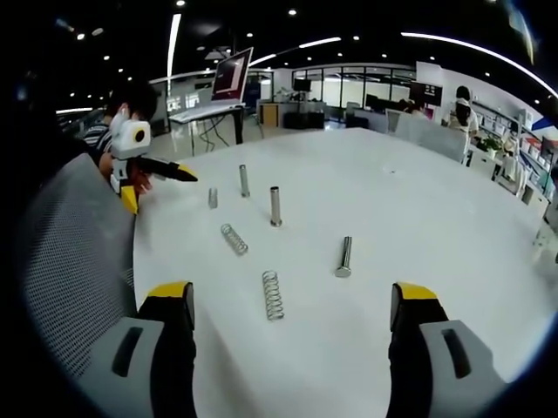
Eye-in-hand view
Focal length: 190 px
Prompt: Can you measure the spot at pixel x=260, y=83 to the spot at pixel x=398, y=184?
a: 590.1 cm
b: 1170.2 cm
c: 297.6 cm
Response: a

Prompt: What is the depth value of the spot at pixel x=334, y=347?
a: 12.1 cm
b: 5.9 cm
c: 25.0 cm
Response: a

Prompt: I need to know which of the spot at pixel x=352, y=189 and the spot at pixel x=244, y=291 is farther from the camera.
a: the spot at pixel x=244, y=291
b: the spot at pixel x=352, y=189
Response: b

Prompt: camera to the spot at pixel x=260, y=83 distance pls
a: 479.4 cm
b: 990.2 cm
Response: a

Prompt: Which of the two, the spot at pixel x=321, y=202 or the spot at pixel x=398, y=184, is further from the camera?
a: the spot at pixel x=321, y=202
b: the spot at pixel x=398, y=184
Response: b

Prompt: Need depth of the spot at pixel x=280, y=181 from the camera.
a: 75.7 cm
b: 10.4 cm
c: 20.2 cm
d: 39.1 cm
Response: d

Prompt: Estimate the true distance between the spot at pixel x=244, y=291 and the spot at pixel x=280, y=181.
a: 14.3 cm
b: 26.0 cm
Response: b

